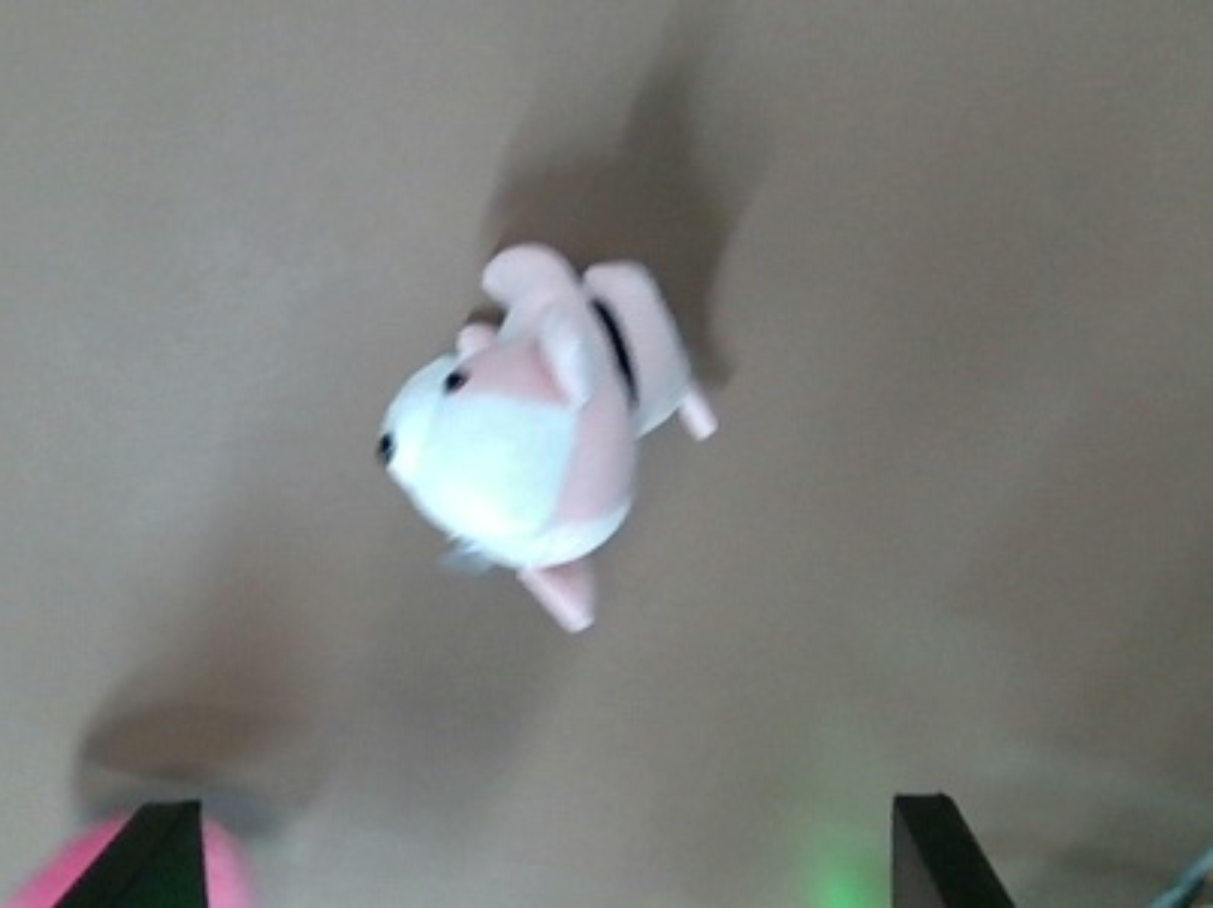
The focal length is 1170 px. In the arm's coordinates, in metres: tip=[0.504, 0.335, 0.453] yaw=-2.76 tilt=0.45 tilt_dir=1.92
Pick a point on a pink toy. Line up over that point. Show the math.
Pink toy: pixel (514, 432)
Going straight down, the gripper lands at: (603, 3)
Gap right in the image ≈ -0.038 m
Gap up in the image ≈ -0.141 m
Image right, in the arm's axes = (cos(yaw), sin(yaw)) = (cos(-2.76), sin(-2.76)) = (-0.928, -0.372)
Image up, in the arm's axes = (-sin(yaw), cos(yaw)) = (0.372, -0.928)
Move = gap right × image right + gap up × image up = -0.038 × (-0.928, -0.372) + (-0.141) × (0.372, -0.928) = (-0.017, 0.145) m
New position = tip + move = (0.504, 0.335) + (-0.017, 0.145) = (0.487, 0.480) m
Distance to move = √((-0.017)² + 0.145²) = 0.146 m
Lined up before the move (within 0.02 m)? 0.146 ≥ 0.02, so no
